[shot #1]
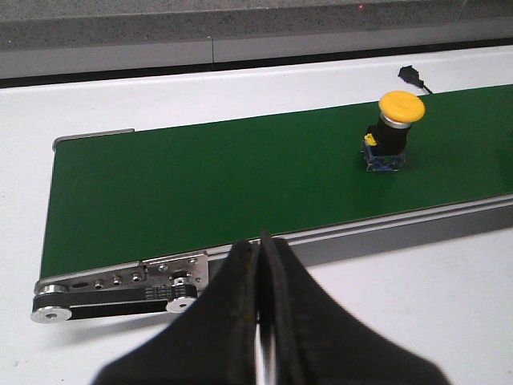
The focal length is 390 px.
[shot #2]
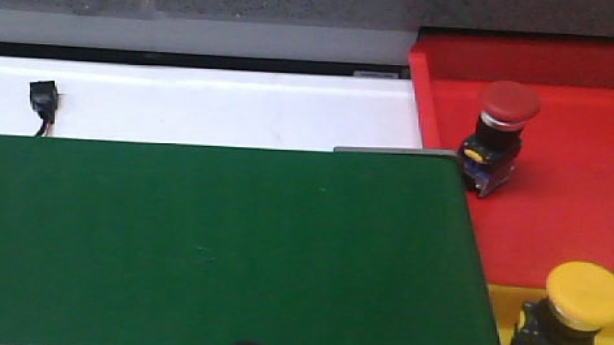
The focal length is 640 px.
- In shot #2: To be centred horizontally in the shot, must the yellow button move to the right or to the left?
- left
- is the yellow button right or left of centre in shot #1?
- right
